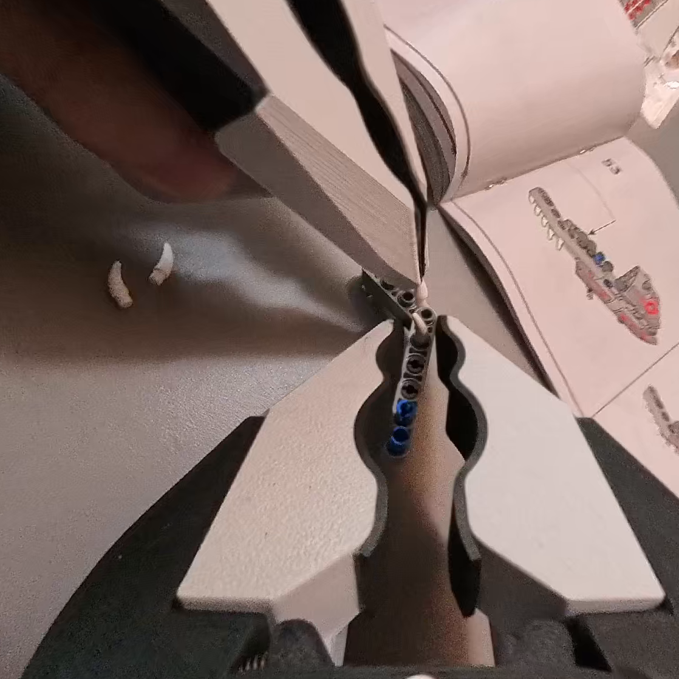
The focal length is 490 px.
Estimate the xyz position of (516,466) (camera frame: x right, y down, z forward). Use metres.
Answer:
(0.031, 0.022, 0.078)

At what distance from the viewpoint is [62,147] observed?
15.2 centimetres

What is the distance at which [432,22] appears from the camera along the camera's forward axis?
181mm

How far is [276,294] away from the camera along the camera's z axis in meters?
0.153

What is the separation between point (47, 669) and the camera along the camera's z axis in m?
0.060

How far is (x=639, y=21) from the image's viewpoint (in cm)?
25.8

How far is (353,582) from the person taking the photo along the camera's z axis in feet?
0.228

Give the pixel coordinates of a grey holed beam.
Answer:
[410,374]

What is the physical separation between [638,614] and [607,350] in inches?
5.81

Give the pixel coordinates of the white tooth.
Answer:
(422, 289)

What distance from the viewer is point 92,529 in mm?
121

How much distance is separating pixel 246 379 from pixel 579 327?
0.126 m

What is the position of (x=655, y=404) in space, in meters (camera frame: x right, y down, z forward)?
(0.130, 0.027, 0.180)

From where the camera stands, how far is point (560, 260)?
18.4 cm
